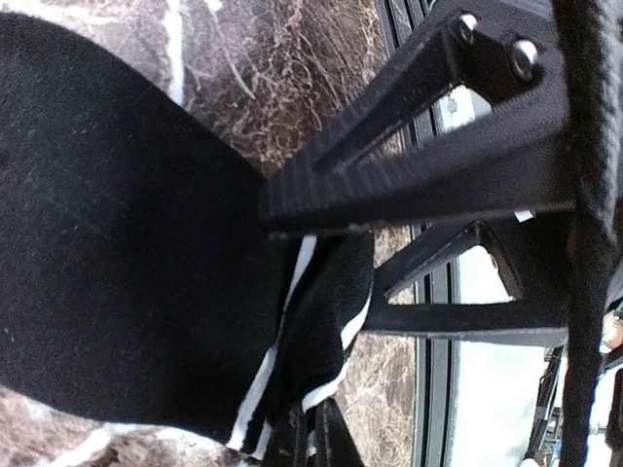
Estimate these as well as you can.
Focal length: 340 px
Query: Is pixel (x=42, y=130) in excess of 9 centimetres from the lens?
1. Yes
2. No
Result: 2
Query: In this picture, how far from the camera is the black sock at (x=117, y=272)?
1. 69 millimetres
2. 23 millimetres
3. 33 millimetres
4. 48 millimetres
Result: 1
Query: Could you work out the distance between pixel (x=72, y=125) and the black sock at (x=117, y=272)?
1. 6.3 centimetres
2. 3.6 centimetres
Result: 2
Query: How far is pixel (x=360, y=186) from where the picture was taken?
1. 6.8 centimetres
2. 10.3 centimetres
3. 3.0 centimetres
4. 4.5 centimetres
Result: 1
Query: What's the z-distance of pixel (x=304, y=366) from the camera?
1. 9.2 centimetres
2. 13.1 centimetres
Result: 1
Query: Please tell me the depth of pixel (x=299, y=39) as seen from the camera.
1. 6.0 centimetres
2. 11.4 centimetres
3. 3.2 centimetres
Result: 2
